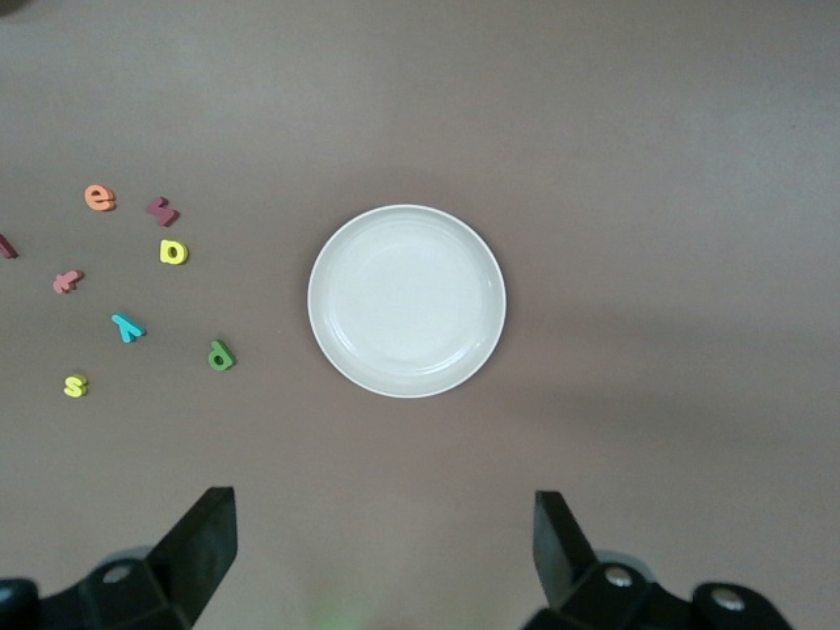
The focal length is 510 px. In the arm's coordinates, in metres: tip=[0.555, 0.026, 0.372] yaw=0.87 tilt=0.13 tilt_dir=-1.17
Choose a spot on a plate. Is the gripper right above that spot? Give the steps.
Plate: at (407, 285)
Going straight down, the gripper lands at: (430, 291)
Offset right in the picture ≈ -0.023 m
Offset up in the picture ≈ 0.007 m
Picture right, in the arm's axes = (cos(yaw), sin(yaw)) = (cos(0.87), sin(0.87)) = (0.645, 0.764)
Picture up, in the arm's axes = (-sin(yaw), cos(yaw)) = (-0.764, 0.645)
Move = offset right * picture right + offset up * picture up = -0.023 * (0.645, 0.764) + 0.007 * (-0.764, 0.645) = (-0.020, -0.013) m
New position = tip + move = (0.555, 0.026) + (-0.020, -0.013) = (0.535, 0.013) m
Length of the move = sqrt((-0.020)^2 + (-0.013)^2) = 0.024 m
Lined up (within 0.02 m)? 0.024 >= 0.02, so no
